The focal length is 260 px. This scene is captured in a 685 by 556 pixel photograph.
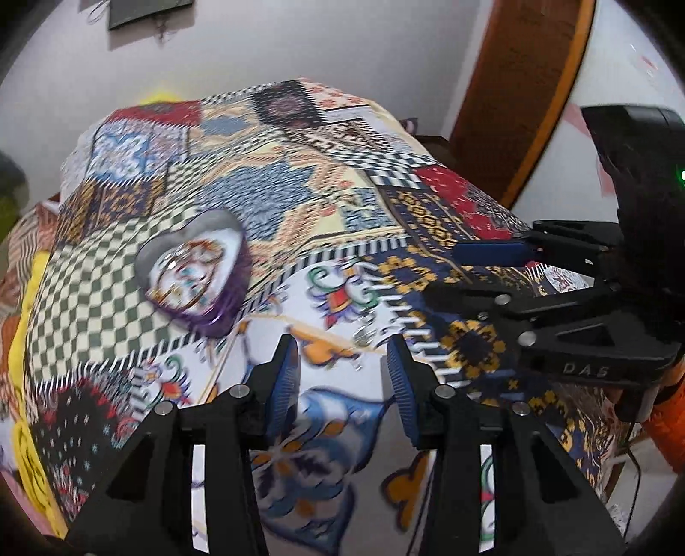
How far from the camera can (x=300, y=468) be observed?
9.8cm

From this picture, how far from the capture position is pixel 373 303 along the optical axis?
167 millimetres

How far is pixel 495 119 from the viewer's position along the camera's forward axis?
139.4 centimetres

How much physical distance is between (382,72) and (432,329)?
5.625 ft

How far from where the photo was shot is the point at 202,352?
0.538ft

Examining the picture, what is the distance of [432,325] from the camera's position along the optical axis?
156mm

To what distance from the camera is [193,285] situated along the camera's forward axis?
16.7 centimetres

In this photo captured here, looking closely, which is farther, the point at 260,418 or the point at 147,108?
the point at 147,108

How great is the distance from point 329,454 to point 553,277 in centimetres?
27.8

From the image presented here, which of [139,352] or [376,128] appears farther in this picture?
[376,128]

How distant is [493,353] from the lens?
0.448 ft

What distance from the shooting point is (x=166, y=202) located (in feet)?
0.928

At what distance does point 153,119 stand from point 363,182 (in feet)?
1.736

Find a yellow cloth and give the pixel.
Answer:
(26,300)

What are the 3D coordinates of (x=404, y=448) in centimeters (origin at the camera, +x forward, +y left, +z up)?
(10.5, -3.0, -8.4)

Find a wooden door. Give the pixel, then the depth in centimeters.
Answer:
(522, 86), 108.3 centimeters

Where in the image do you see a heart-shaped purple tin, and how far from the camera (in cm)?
(195,274), 17.4 cm

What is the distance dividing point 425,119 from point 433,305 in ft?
6.890

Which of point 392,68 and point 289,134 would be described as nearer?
point 289,134

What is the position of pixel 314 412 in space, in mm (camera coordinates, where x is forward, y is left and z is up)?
(119, 15, -69)
